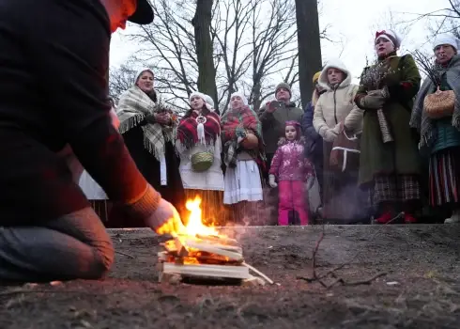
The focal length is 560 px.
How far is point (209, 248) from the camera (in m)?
2.926
